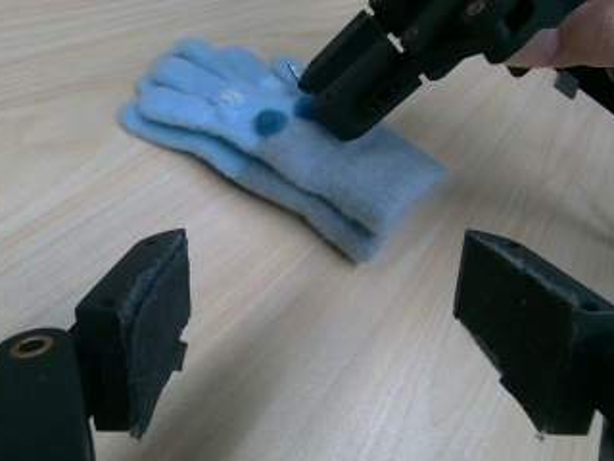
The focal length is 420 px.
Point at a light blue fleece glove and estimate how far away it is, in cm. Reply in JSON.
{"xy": [212, 93], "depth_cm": 18.7}
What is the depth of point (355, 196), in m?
0.167
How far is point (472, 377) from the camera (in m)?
0.171
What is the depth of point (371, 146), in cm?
18.2
